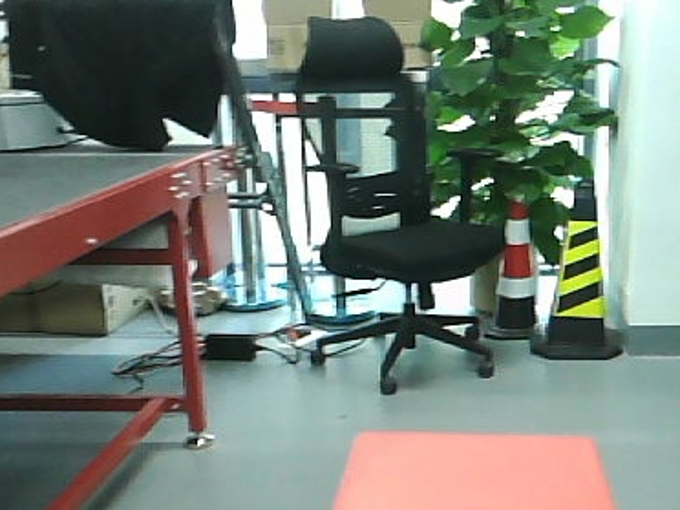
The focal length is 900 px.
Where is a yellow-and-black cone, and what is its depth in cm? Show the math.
Position in the image: (576, 335)
Edge pixels: (576, 220), (576, 359)
Apparent size = 359 - 220 = 139 px
Physical size ≈ 48.5 cm
Depth = focal length · physical size / apparent size = 900 · 48.5 / 139 = 314.0 cm
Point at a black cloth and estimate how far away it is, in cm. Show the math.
Position in the image: (121, 61)
Edge pixels: (11, 68), (222, 68)
Apparent size = 222 - 11 = 211 px
Physical size ≈ 57.1 cm
Depth = focal length · physical size / apparent size = 900 · 57.1 / 211 = 243.6 cm
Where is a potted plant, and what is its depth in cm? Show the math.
Position in the image: (507, 90)
Edge pixels: (435, 62), (595, 130)
Apparent size = √((595 - 435)² + (130 - 62)²) = 174 px
Physical size ≈ 64.9 cm
Depth = focal length · physical size / apparent size = 900 · 64.9 / 174 = 335.7 cm
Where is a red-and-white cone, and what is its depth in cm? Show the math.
Position in the image: (516, 317)
Edge pixels: (510, 336), (530, 223)
Apparent size = √((530 - 510)² + (336 - 223)²) = 115 px
Physical size ≈ 43.6 cm
Depth = focal length · physical size / apparent size = 900 · 43.6 / 115 = 341.2 cm
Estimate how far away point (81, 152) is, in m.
2.64
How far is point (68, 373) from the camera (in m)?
3.15
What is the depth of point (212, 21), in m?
2.48
